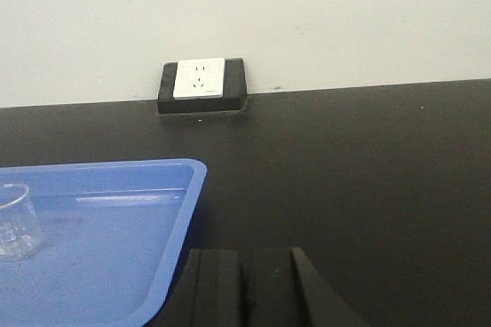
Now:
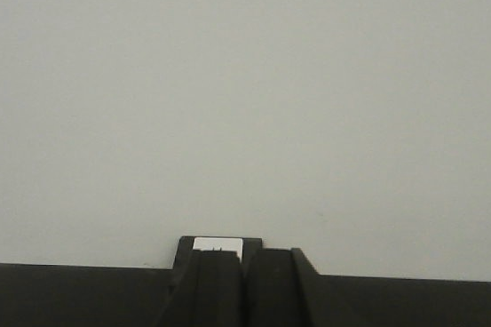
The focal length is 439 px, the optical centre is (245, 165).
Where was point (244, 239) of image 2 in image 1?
[226, 60]
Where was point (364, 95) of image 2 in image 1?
out of view
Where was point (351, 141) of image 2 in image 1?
out of view
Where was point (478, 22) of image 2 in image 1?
out of view
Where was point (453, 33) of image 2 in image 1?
out of view
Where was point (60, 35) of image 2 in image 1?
out of view
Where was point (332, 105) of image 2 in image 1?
out of view
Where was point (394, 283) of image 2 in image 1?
[370, 85]
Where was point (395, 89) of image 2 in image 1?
out of view
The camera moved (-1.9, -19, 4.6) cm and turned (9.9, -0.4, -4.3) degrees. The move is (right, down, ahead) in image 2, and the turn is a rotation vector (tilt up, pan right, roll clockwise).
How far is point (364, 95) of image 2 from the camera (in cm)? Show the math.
In image 1: out of view, so can't triangulate
Estimated depth ~ 72.2 cm
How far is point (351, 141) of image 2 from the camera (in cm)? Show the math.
In image 1: out of view, so can't triangulate
Estimated depth ~ 74.0 cm
